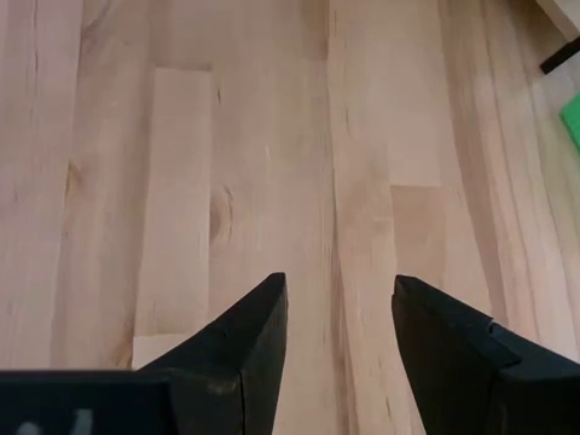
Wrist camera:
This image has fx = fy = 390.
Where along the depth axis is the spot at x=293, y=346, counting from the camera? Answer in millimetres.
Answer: 267 mm
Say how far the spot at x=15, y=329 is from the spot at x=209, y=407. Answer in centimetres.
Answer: 25.3 cm
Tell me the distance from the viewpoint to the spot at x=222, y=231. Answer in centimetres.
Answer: 27.6 cm
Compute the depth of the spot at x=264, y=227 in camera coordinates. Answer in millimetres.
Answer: 282 mm
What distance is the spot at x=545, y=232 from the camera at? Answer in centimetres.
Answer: 33.0 cm
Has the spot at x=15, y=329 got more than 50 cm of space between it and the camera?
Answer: no
